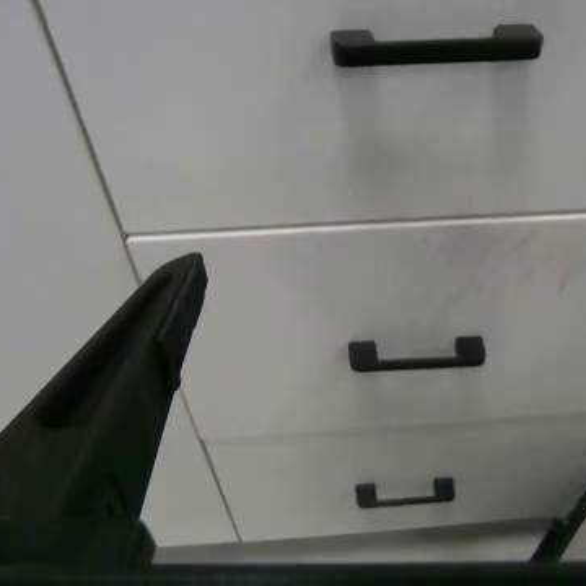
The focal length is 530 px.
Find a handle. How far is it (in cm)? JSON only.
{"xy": [513, 46], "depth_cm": 25.0}
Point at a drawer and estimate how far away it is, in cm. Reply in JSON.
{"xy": [249, 135], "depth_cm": 28.8}
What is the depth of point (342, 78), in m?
0.271
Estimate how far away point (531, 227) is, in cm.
34.0
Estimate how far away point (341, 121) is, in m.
0.287
